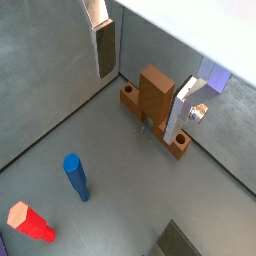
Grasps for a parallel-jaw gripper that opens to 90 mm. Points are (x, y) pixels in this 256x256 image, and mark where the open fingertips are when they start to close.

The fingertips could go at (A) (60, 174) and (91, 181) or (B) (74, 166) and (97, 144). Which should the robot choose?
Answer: A

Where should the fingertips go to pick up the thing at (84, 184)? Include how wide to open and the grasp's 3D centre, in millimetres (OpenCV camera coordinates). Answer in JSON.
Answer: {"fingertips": [[62, 186], [90, 164]], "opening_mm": 45, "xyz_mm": [-72, 52, 233]}

